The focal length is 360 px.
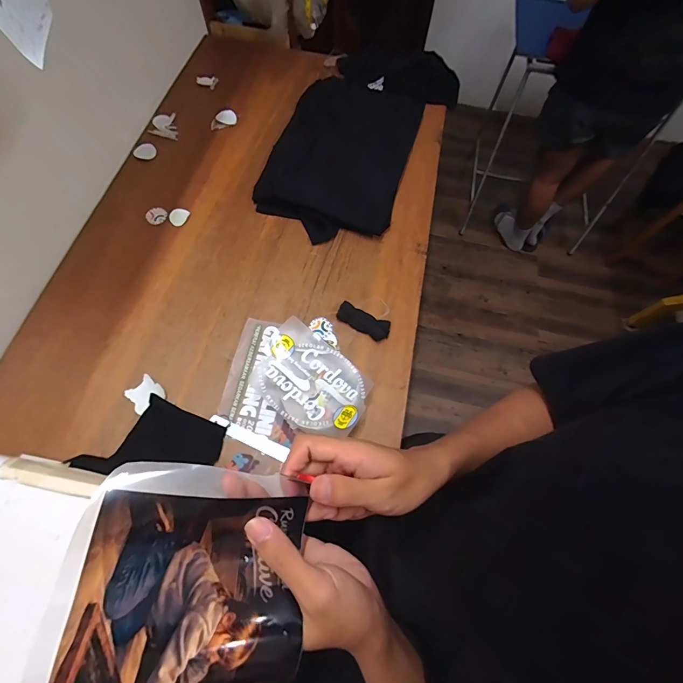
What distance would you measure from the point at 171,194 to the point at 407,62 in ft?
3.036

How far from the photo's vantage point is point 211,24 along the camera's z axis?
1.293 metres

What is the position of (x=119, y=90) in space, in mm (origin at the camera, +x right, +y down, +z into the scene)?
(-628, -708, 1021)

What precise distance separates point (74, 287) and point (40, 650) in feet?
3.039

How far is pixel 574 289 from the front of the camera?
1.951 m

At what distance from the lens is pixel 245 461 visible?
29.21 inches

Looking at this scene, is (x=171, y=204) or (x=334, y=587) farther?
(x=171, y=204)

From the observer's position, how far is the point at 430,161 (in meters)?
1.093

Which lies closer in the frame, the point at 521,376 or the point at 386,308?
the point at 386,308

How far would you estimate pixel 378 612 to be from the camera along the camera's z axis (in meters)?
0.259

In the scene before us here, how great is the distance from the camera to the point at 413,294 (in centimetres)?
92.0

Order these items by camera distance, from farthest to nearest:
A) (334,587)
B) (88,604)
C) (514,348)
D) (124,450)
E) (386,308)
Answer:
(514,348) → (386,308) → (124,450) → (334,587) → (88,604)

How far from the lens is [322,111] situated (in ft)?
3.640

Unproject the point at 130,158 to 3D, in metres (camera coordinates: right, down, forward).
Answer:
(-0.611, -0.532, 1.048)

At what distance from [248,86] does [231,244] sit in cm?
62.8

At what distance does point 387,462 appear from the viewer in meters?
0.275

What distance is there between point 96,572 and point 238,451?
56.5 cm

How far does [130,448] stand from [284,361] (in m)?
0.343

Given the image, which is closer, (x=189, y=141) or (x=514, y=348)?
(x=189, y=141)

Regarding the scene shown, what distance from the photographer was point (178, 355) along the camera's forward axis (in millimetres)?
819

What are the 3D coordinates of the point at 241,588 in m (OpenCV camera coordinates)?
(-0.063, 0.155, 0.227)

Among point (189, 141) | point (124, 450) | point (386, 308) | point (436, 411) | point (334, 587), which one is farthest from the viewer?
point (436, 411)

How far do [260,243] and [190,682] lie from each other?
2.979ft
